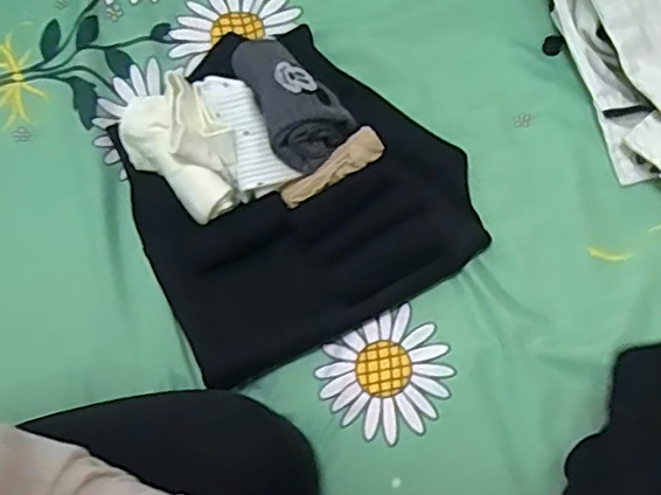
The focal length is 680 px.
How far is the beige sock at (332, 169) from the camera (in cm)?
46.7
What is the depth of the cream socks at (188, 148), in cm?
46.6
